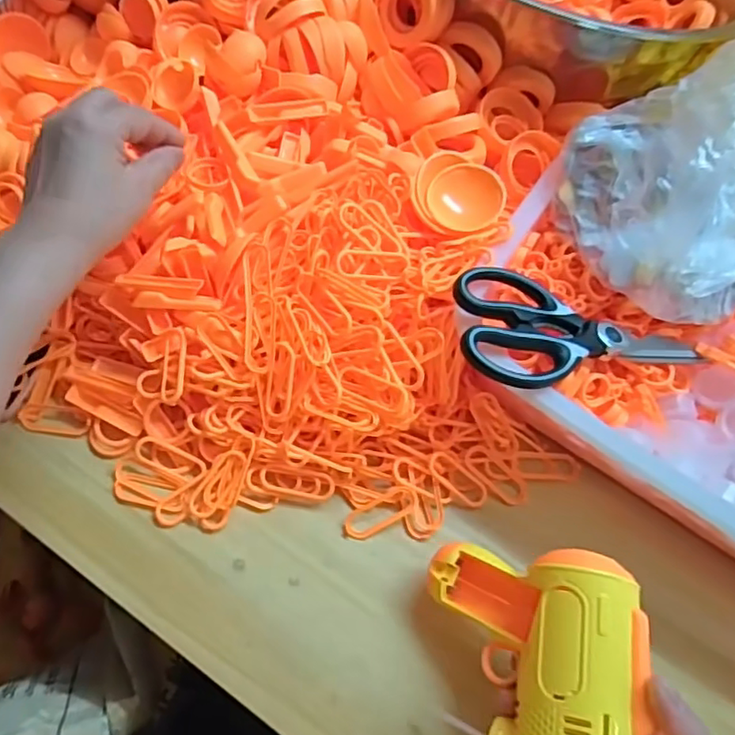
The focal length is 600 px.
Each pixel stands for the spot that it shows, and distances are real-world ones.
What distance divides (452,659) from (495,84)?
46.2 cm

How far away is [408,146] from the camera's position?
0.491m

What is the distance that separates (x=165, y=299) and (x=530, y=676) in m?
0.320

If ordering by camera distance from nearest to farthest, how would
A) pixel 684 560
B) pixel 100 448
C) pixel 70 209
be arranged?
pixel 70 209, pixel 100 448, pixel 684 560

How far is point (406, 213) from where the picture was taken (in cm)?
44.2

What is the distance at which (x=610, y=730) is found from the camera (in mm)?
294

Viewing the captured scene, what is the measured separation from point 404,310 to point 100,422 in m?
0.235

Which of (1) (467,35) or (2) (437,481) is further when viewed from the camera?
(1) (467,35)

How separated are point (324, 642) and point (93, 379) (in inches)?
9.83

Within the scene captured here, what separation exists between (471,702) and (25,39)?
64.8 cm

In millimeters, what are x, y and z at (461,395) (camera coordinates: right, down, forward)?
(69, 22, 463)

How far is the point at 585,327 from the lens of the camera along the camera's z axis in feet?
1.384

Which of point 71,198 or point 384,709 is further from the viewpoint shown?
point 384,709

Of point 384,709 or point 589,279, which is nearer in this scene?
point 384,709

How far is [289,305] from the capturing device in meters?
0.409

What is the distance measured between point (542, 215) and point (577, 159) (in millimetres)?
45

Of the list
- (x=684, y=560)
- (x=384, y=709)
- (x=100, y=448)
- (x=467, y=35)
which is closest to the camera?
(x=384, y=709)

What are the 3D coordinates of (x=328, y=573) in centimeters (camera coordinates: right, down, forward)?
(-2.9, 14.3, 41.1)

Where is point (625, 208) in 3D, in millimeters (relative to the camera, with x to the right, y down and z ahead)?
(167, -105, 418)

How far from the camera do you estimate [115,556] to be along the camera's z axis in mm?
392

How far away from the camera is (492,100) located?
53.6 cm

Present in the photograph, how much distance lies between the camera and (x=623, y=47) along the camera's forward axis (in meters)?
0.549

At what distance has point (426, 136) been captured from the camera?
1.564 ft
